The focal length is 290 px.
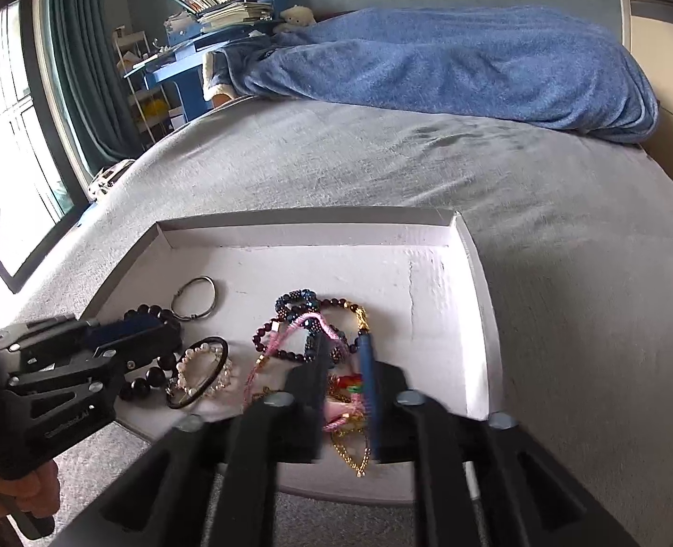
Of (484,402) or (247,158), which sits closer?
(484,402)

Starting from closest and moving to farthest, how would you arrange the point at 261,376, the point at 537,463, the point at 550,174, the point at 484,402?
the point at 537,463, the point at 484,402, the point at 261,376, the point at 550,174

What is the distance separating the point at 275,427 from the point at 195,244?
0.249 m

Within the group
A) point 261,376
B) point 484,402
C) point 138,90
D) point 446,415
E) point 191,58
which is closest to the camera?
point 446,415

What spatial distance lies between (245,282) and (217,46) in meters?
1.315

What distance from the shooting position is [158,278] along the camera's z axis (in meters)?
0.250

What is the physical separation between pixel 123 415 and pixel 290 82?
860 mm

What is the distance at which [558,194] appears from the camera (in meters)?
0.281

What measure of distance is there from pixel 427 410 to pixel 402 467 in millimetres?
76

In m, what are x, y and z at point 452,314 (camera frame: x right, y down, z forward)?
(0.076, 0.027, 0.179)

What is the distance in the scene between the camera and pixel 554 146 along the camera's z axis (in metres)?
0.402

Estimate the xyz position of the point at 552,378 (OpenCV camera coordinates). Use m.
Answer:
(0.135, 0.066, 0.136)

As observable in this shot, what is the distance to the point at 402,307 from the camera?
190mm

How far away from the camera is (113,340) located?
0.133 metres

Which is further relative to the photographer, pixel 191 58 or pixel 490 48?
pixel 191 58

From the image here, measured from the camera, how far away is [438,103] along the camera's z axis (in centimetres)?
60.5

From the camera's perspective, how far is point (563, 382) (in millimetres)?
132

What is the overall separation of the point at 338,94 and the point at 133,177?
560 millimetres

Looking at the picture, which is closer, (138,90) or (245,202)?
(245,202)

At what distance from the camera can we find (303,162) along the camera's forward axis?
38.9cm

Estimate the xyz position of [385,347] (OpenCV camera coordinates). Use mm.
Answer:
(30, 45, 171)

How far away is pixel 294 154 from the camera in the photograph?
414mm

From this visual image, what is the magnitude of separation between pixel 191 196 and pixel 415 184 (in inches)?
12.12
